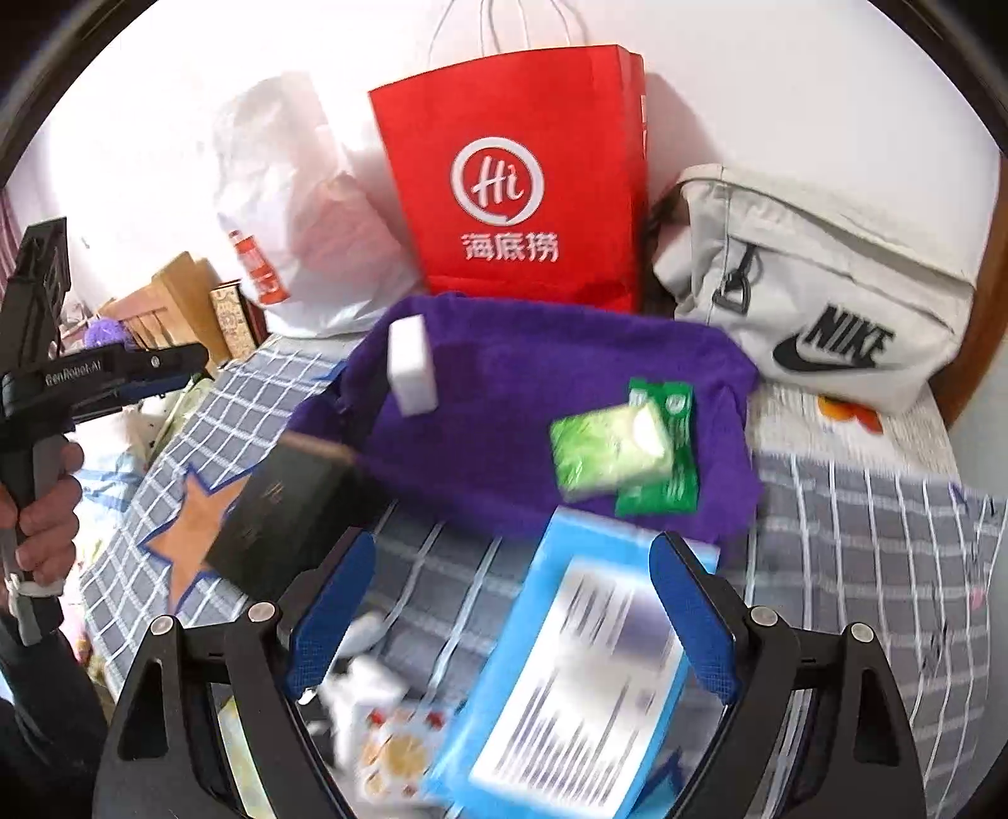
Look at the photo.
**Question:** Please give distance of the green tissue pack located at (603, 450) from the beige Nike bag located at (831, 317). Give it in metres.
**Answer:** approximately 0.227 m

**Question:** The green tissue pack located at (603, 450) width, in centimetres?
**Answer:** approximately 7.6 cm

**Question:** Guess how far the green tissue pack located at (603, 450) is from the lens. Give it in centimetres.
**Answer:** approximately 23.9 cm

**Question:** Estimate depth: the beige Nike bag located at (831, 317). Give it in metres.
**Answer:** approximately 0.225 m

